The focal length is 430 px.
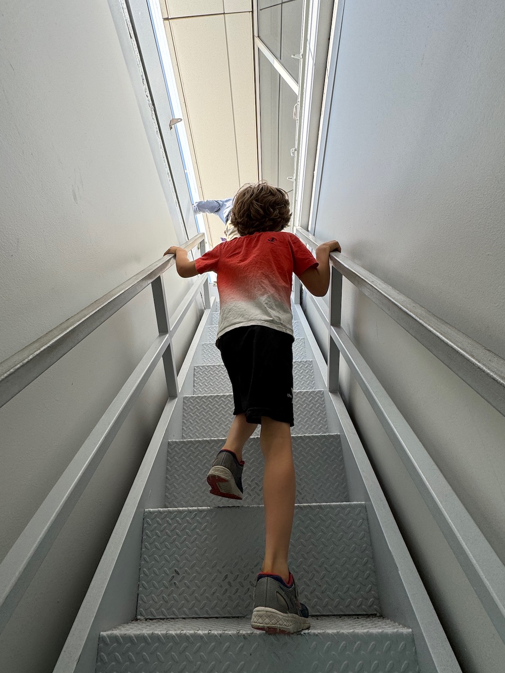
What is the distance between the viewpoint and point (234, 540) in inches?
54.7

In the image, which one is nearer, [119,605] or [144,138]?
[119,605]

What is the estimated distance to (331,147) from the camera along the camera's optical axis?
2.47m

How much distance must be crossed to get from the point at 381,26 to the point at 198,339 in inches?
86.5

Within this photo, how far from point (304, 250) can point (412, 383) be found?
28.1 inches

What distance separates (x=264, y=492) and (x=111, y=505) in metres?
0.53

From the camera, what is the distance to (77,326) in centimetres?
105

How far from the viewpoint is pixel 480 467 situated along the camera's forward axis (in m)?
0.88

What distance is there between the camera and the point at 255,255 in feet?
5.46

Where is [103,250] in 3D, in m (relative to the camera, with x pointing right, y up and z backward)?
(-0.56, 0.32, -1.60)

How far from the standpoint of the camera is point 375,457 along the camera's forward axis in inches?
63.4

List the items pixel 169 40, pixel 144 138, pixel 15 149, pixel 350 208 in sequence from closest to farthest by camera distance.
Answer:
pixel 15 149
pixel 350 208
pixel 144 138
pixel 169 40

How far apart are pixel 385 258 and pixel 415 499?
2.54 feet

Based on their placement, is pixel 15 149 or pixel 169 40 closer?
pixel 15 149

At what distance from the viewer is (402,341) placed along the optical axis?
135cm

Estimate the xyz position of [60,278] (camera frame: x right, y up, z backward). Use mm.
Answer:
(-554, 167, -1224)

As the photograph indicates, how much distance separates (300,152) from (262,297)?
7.30ft

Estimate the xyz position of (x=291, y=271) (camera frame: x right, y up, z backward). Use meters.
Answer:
(0.15, 0.25, -1.68)

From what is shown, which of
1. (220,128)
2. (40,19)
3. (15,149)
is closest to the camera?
(15,149)

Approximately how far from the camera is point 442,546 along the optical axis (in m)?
1.05

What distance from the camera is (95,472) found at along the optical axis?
4.25 ft

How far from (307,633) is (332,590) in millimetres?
281
